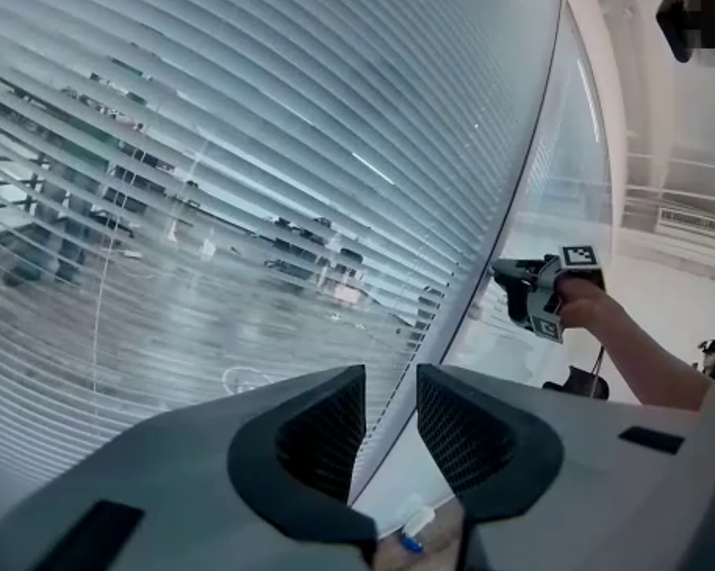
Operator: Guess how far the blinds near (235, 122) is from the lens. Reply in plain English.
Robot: The range from the camera to the blinds near (235, 122) is 18.8 centimetres.
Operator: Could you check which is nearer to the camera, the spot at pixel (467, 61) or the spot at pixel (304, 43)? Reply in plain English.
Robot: When the spot at pixel (467, 61) and the spot at pixel (304, 43) are compared by distance to the camera, the closer is the spot at pixel (304, 43).
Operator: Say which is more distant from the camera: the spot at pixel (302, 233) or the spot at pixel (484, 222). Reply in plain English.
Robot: When the spot at pixel (302, 233) and the spot at pixel (484, 222) are compared by camera distance, the farther is the spot at pixel (484, 222).
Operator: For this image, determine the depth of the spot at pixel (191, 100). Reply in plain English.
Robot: From the viewpoint of this photo, the spot at pixel (191, 100) is 16.1 centimetres away.
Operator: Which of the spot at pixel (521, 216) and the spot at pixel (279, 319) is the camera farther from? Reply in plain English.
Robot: Between the spot at pixel (279, 319) and the spot at pixel (521, 216), the one that lies farther from the camera is the spot at pixel (521, 216).
